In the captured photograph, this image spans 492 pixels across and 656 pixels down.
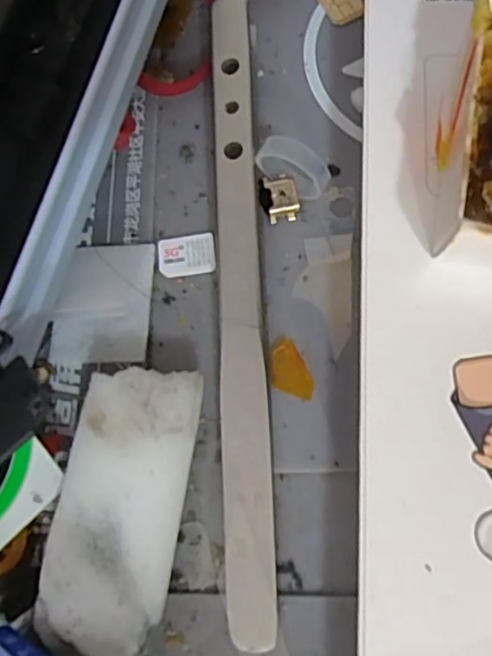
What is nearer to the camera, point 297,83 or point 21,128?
point 21,128

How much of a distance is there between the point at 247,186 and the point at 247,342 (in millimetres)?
33

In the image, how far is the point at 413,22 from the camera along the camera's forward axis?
0.115 m

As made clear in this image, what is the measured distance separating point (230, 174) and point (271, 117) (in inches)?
0.90

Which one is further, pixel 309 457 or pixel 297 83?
pixel 297 83

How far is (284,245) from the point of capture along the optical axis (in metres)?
0.125

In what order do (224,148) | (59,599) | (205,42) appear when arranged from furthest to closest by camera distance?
(205,42) → (224,148) → (59,599)

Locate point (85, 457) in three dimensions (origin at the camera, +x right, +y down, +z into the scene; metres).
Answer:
(-0.028, 0.022, 0.104)

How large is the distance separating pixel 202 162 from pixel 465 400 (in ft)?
0.251

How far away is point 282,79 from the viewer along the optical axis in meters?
0.136

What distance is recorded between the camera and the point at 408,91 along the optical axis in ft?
0.367

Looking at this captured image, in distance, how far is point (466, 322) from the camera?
0.337 ft

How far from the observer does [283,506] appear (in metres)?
0.113

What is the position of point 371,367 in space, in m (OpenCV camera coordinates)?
(0.021, 0.006, 0.101)

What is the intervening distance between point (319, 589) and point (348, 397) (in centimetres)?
3.4

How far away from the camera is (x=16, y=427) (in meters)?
0.085

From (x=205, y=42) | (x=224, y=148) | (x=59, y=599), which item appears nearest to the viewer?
(x=59, y=599)

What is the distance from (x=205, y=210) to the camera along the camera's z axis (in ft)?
0.430

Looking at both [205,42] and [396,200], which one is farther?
[205,42]

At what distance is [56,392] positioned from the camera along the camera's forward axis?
0.124m

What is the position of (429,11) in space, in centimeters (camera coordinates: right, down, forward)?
(3.7, -6.5, 11.5)
